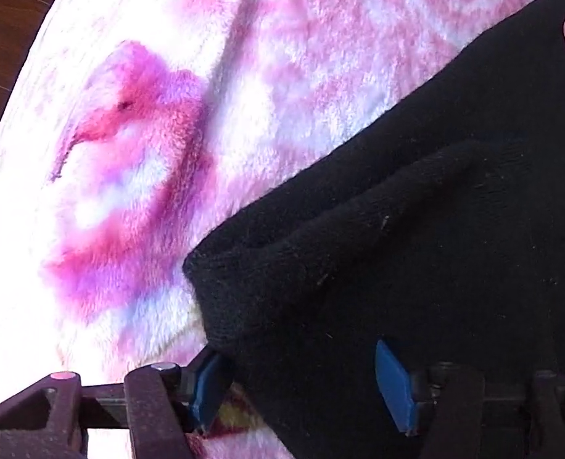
[request] How far is the surface at (x=100, y=128) away from the black garment at pixel (x=440, y=260)? (Unit: metres) Digits only.
[reply] 0.162
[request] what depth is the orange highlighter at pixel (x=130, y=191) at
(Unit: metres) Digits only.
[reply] Can't see any orange highlighter
